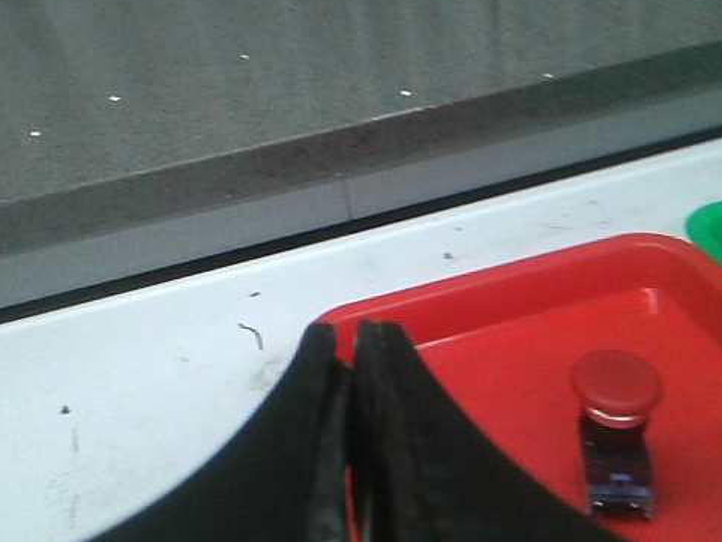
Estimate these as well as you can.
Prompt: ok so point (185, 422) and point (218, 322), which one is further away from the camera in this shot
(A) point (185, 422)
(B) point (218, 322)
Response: (B) point (218, 322)

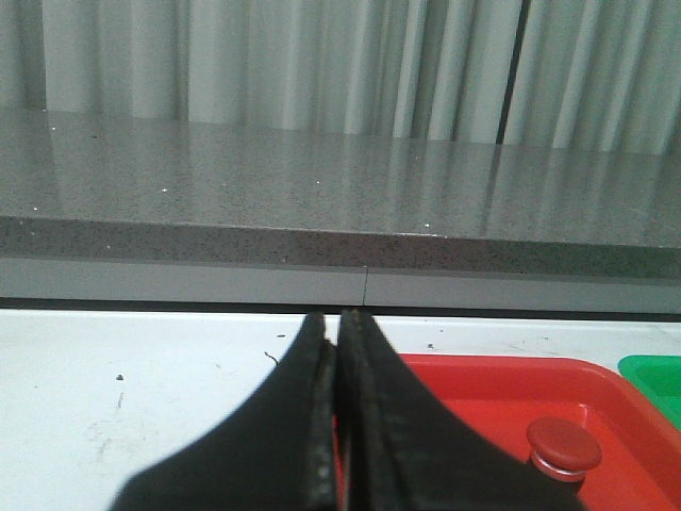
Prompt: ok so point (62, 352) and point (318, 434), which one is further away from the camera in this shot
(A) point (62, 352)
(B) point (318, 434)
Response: (A) point (62, 352)

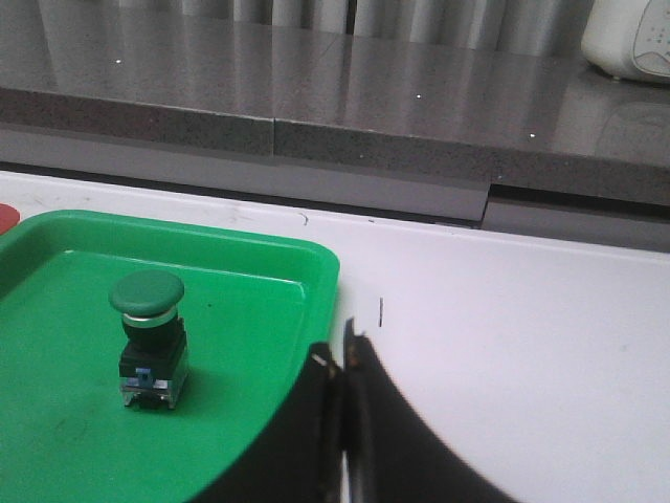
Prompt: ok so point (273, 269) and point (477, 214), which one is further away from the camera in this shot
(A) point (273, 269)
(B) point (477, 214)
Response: (B) point (477, 214)

